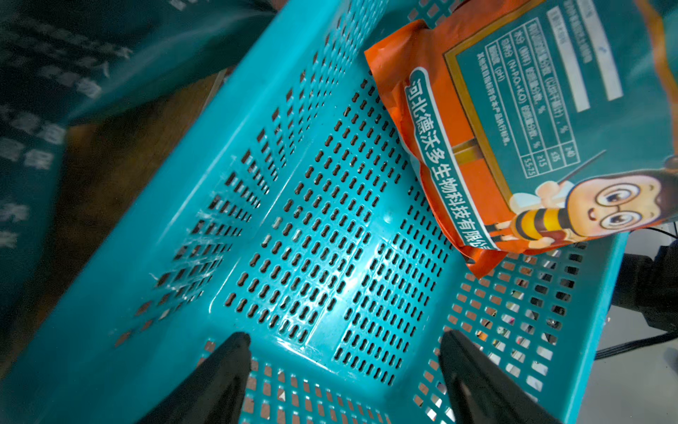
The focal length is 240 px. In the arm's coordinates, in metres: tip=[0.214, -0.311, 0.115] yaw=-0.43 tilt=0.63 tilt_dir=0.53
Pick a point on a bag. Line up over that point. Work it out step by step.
Bag: at (532, 128)
Where the gripper would land: (292, 283)
Offset right in the picture ≈ 0.109 m
Offset up in the picture ≈ 0.093 m
Picture right, in the arm's axes = (cos(yaw), sin(yaw)) = (cos(-0.43), sin(-0.43)) = (0.909, -0.417)
Picture up, in the arm's axes = (-sin(yaw), cos(yaw)) = (0.417, 0.909)
Move = offset right × picture right + offset up × picture up = 0.109 × (0.909, -0.417) + 0.093 × (0.417, 0.909) = (0.138, 0.039) m
Target = tip + move = (0.214, -0.311) + (0.138, 0.039) = (0.352, -0.272) m
Distance to move = √(0.138² + 0.039²) = 0.143 m
Already lined up (within 0.02 m)? 0.143 ≥ 0.02, so no
